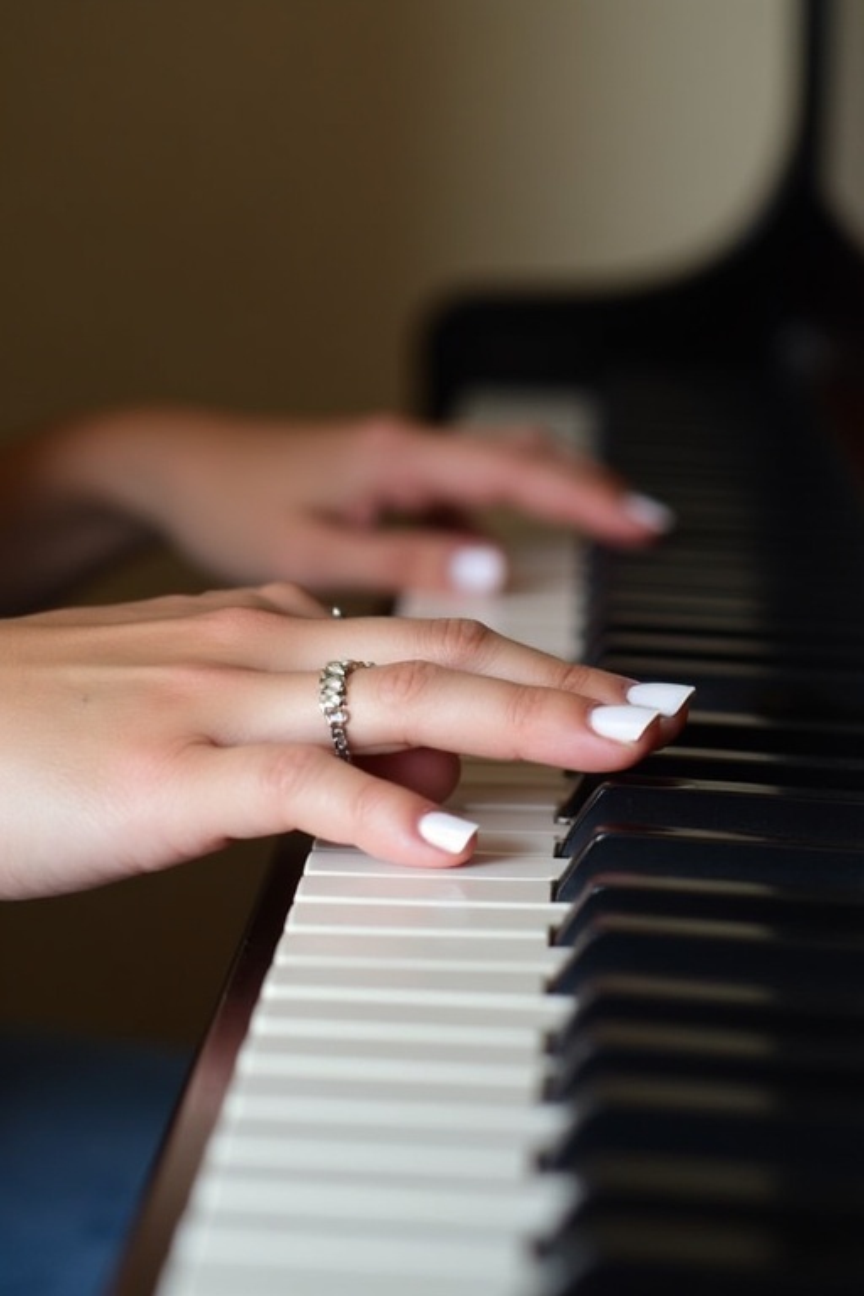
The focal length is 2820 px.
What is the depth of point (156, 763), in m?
0.488
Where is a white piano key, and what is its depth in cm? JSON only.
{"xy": [392, 1202], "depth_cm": 38.4}
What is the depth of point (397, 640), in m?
0.510
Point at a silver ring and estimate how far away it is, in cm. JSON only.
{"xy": [338, 702], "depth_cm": 49.3}
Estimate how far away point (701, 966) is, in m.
0.432
